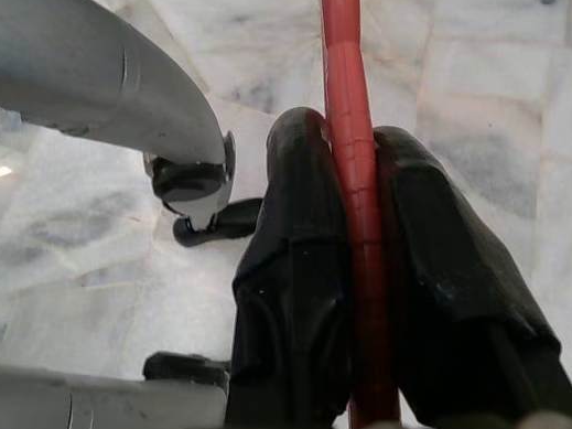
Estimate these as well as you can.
Query: From the camera, how far is the surface at 250,419? A rough figure will do.
Result: 6cm
Query: For this image, is the surface at 509,266 less than 4cm away from the camera? (yes/no)
Result: No
Query: Need depth of the surface at 475,70 from the camera. A rough figure will do.
Result: 88cm
